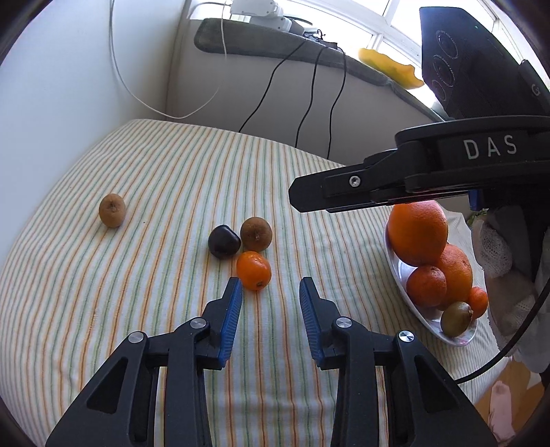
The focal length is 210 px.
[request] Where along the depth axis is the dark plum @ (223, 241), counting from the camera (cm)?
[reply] 14.7 cm
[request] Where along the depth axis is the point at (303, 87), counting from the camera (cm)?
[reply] 35.3 cm
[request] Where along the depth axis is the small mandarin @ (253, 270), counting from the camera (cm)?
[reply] 13.7 cm
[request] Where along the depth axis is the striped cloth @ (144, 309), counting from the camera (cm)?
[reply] 10.8 cm
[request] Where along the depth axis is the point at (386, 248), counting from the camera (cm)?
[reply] 16.8 cm
